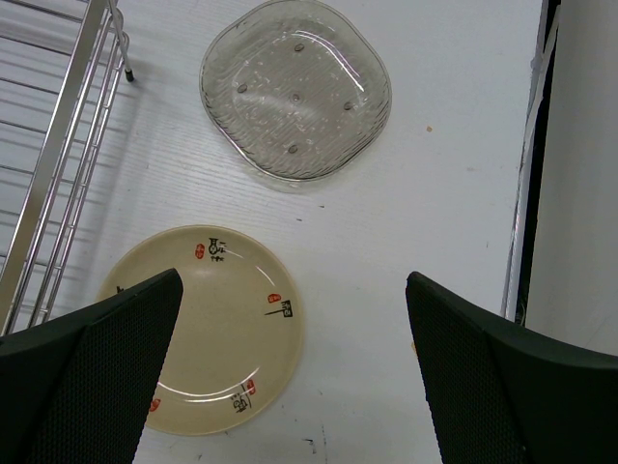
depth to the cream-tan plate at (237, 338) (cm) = 29
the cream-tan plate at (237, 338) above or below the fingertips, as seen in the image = below
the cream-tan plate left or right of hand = left
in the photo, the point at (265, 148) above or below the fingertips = above
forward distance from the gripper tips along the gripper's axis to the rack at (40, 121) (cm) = 17
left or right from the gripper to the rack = left
